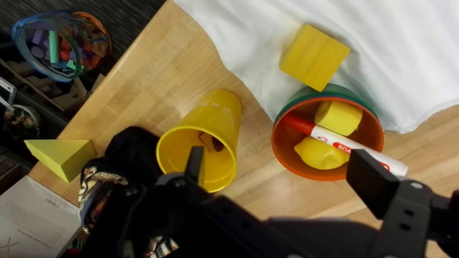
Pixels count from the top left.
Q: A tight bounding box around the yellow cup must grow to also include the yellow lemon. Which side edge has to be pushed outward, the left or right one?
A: right
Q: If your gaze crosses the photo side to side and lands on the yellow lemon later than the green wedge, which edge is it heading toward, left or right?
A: right
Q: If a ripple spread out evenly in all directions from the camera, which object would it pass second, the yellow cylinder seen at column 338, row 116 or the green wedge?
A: the green wedge
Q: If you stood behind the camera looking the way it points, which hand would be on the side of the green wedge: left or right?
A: left
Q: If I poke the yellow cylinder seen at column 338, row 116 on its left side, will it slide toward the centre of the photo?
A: no
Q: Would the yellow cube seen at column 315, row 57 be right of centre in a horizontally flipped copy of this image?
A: no
